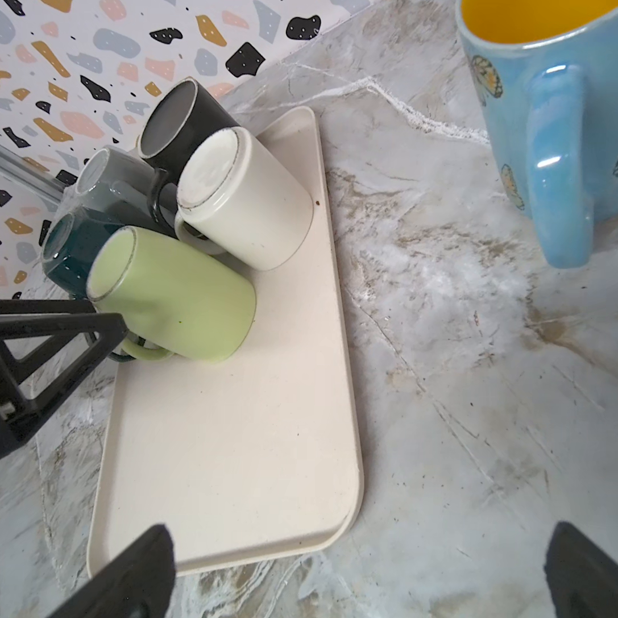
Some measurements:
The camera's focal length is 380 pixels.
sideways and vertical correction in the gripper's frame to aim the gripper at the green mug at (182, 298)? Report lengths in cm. Left: 13.6 cm; down: 2.2 cm.
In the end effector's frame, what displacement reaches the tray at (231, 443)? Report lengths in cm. Left: 10.4 cm; down: 12.2 cm; forward: 16.6 cm.
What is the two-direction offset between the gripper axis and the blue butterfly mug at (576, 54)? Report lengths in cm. Right: 7.3 cm; up: 10.7 cm.
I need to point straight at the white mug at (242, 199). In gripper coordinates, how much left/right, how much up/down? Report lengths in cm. Left: 9.1 cm; up: 4.0 cm.
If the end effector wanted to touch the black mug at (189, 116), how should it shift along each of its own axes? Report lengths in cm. Left: 14.4 cm; up: 9.1 cm; forward: 28.8 cm.
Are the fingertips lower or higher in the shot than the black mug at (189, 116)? Lower.
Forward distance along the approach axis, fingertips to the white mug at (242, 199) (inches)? 9.1 in.
